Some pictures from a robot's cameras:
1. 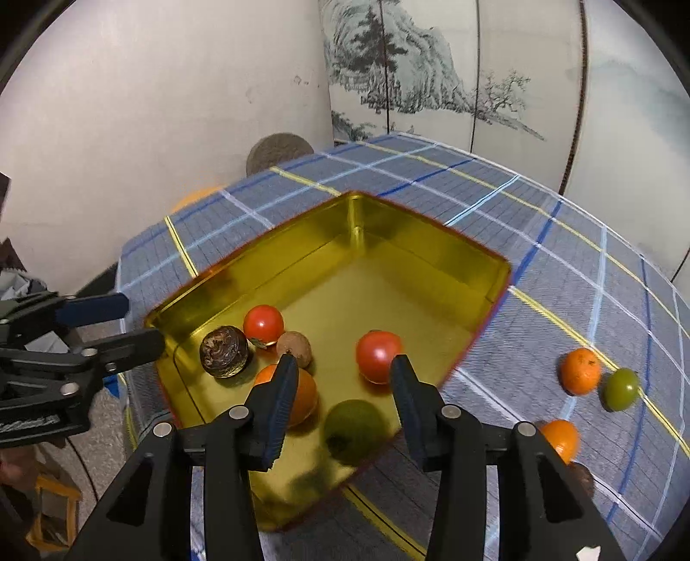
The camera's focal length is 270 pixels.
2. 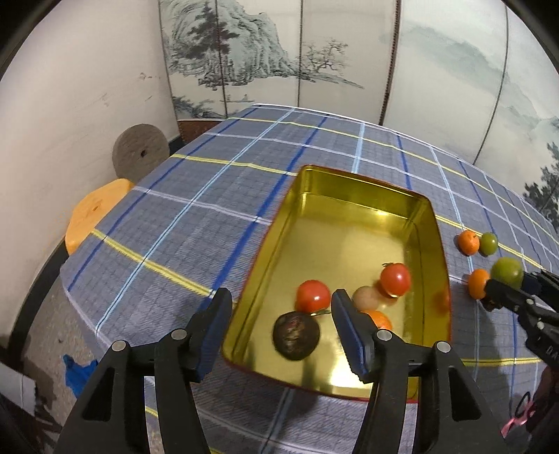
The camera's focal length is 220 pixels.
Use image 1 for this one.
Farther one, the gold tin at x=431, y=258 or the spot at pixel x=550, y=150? The spot at pixel x=550, y=150, by depth.
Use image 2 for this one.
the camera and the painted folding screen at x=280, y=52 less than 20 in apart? No.
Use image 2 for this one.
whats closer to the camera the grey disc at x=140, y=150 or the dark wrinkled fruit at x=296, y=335 It's the dark wrinkled fruit.
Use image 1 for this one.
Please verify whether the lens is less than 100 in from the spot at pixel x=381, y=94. Yes.
